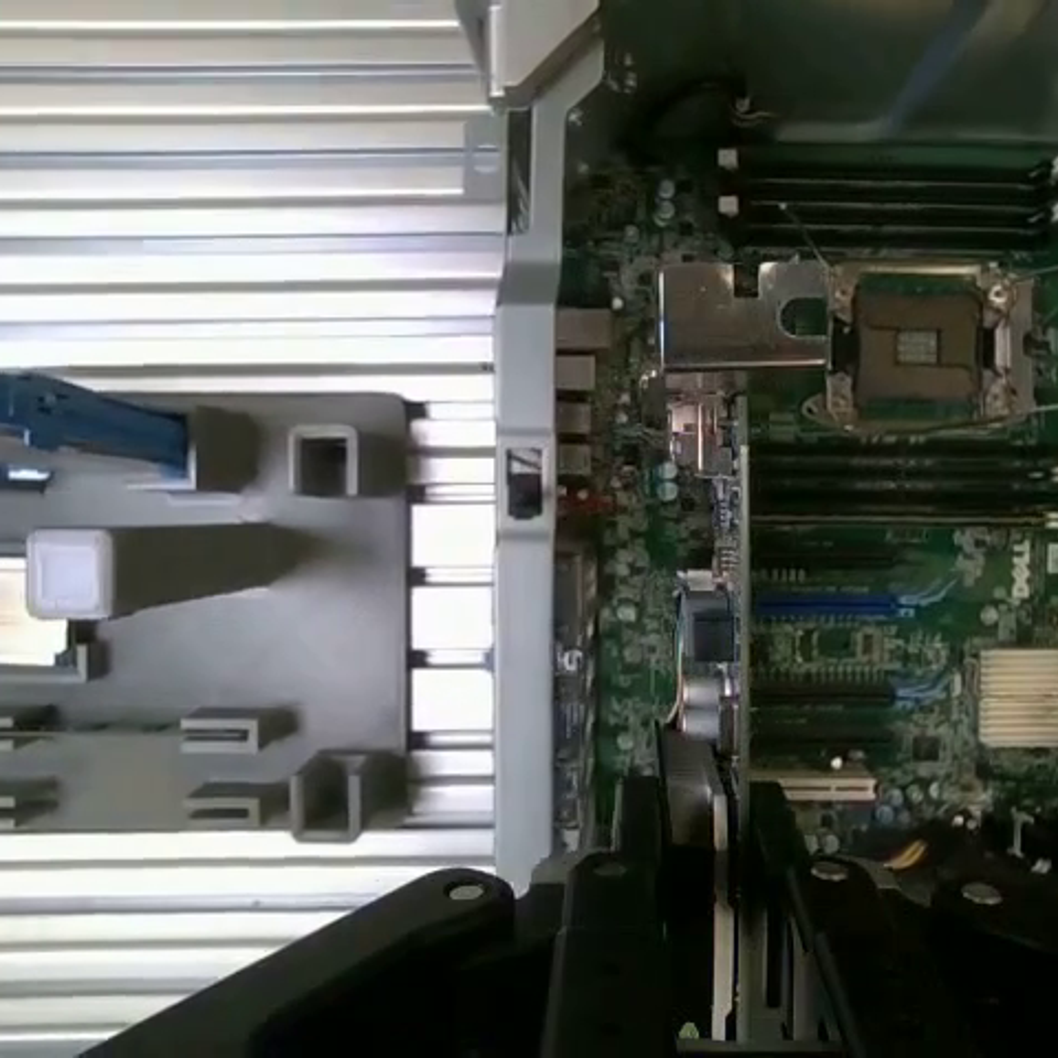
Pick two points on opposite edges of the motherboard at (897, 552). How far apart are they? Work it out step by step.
Real size ≈ 30.2 cm
Endpoints: (897, 153), (897, 827)
Apparent size = 827 - 153 = 674 px
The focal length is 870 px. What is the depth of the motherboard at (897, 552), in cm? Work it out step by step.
Distance from the camera = focal length * real size / apparent size = 870 * 30.2 / 674 = 39.0 cm
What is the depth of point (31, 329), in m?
0.415
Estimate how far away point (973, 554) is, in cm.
39.0
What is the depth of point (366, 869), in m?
0.418
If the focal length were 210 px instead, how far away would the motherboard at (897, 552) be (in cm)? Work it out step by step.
Distance from the camera = focal length * real size / apparent size = 210 * 30.2 / 674 = 9.4 cm
